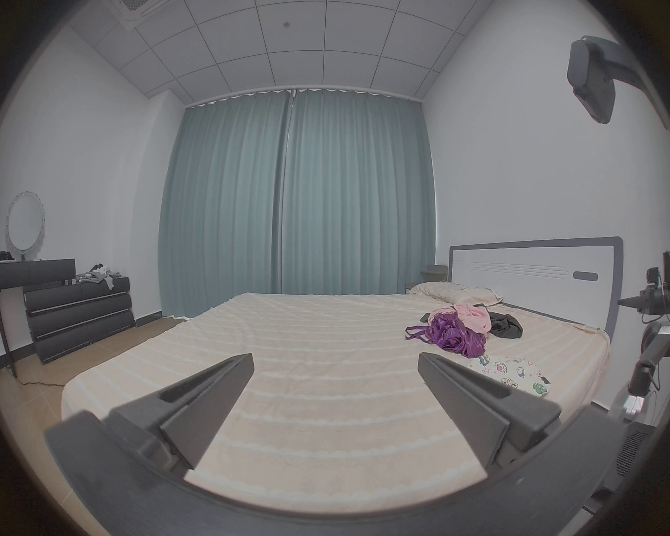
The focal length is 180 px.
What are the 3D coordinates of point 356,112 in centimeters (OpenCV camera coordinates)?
(26.2, -189.0, 176.4)

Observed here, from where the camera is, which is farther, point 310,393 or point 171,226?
point 171,226

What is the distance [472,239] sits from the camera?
1.34 meters

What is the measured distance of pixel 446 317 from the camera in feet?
2.18

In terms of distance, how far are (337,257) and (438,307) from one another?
3.413 ft

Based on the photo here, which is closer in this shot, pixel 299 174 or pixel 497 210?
pixel 497 210

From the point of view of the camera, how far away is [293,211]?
5.758ft

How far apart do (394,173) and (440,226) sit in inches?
30.69

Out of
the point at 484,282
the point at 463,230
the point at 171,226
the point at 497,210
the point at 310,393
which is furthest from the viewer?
the point at 171,226

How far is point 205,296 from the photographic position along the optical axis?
5.614 ft

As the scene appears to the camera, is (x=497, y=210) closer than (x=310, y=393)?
No

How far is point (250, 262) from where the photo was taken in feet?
5.70

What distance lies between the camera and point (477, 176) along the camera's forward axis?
120.4 cm

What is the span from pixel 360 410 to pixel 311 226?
1646 mm

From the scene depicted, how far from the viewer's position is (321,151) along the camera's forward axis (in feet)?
5.74

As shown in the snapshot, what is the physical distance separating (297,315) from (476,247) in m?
1.50

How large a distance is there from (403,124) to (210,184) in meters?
2.41

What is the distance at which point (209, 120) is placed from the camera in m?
1.62

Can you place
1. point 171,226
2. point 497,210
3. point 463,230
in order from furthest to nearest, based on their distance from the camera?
point 171,226, point 463,230, point 497,210

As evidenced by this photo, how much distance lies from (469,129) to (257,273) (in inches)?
98.02

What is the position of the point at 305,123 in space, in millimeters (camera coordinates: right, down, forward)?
(-329, -1668, 1723)

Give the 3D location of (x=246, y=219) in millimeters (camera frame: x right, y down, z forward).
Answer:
(-907, -502, 1716)

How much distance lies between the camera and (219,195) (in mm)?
1679
